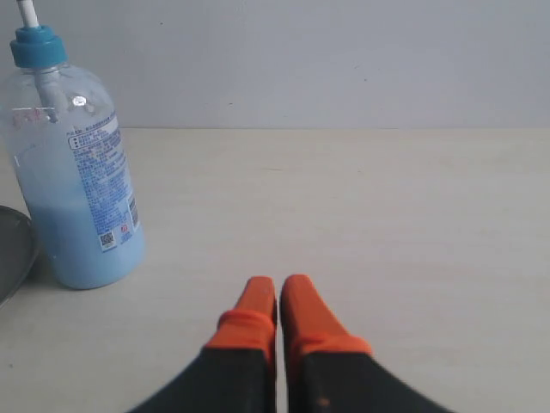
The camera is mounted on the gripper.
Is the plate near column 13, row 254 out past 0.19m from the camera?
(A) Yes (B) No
(A)
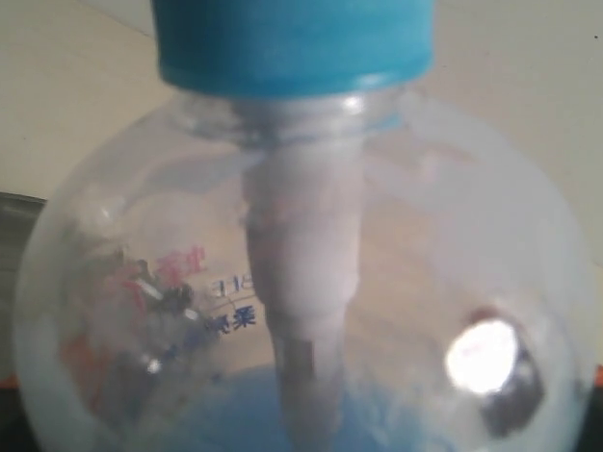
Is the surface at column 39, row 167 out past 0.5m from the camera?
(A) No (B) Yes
(A)
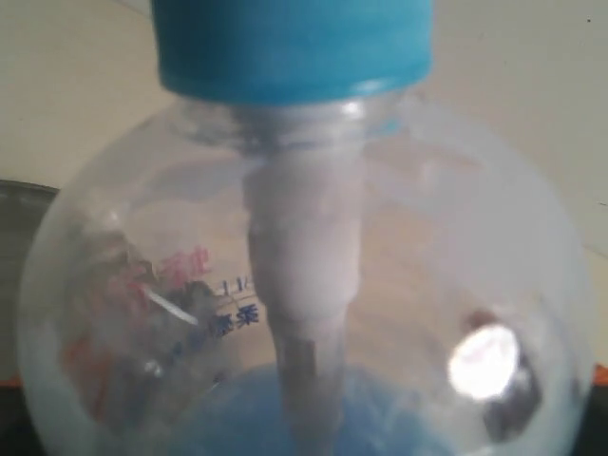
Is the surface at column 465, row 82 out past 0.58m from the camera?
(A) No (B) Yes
(A)
